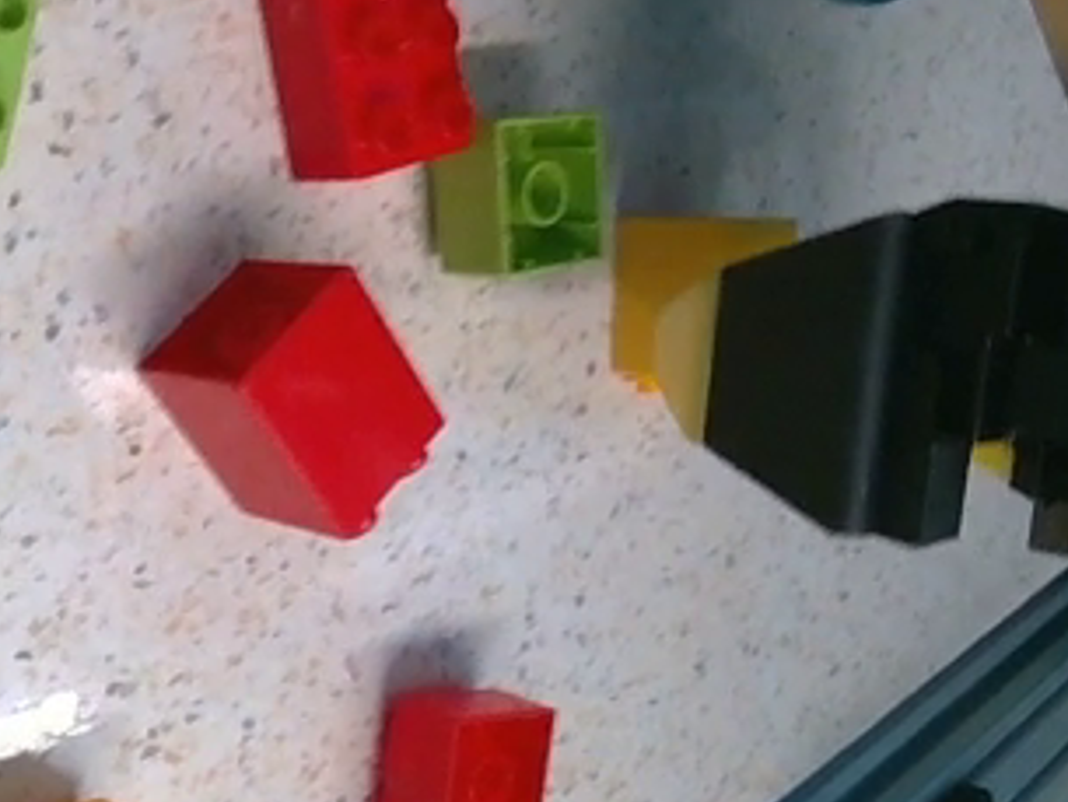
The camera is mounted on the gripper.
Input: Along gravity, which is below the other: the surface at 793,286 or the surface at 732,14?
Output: surface at 732,14
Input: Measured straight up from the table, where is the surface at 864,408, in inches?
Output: 3.5
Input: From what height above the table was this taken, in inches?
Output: 8.3
